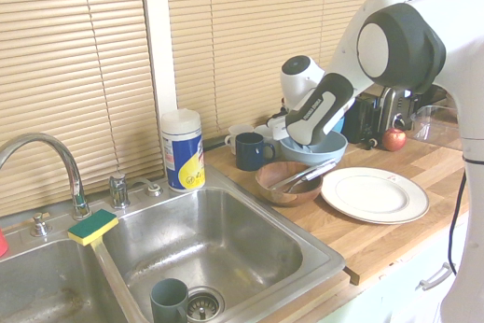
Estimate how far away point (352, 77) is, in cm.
64.0
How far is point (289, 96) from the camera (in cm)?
90.0
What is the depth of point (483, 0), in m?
0.423
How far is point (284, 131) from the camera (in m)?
1.023
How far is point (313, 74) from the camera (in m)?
0.833
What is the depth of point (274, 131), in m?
1.015
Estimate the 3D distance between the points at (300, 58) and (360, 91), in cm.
23.1
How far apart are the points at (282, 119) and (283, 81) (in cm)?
14.9
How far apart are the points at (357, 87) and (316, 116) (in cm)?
11.4
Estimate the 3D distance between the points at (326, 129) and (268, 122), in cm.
22.0
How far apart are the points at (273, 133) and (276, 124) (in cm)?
3.4
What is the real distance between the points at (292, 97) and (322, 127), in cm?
15.6
